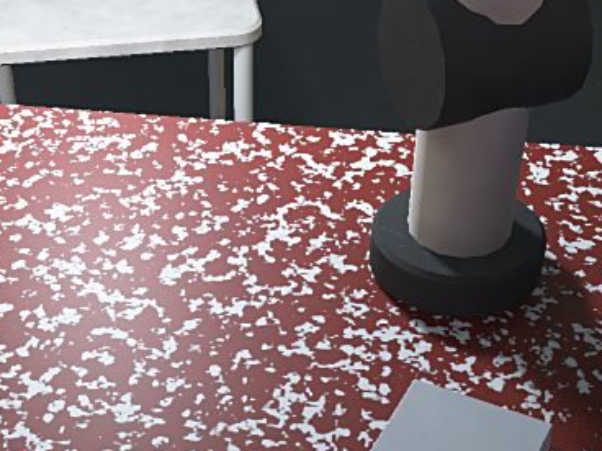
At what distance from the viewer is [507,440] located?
674mm

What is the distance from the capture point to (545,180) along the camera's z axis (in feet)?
3.38

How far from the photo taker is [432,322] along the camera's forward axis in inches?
34.97

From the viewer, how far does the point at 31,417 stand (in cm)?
80.4

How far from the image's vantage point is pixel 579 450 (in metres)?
0.80
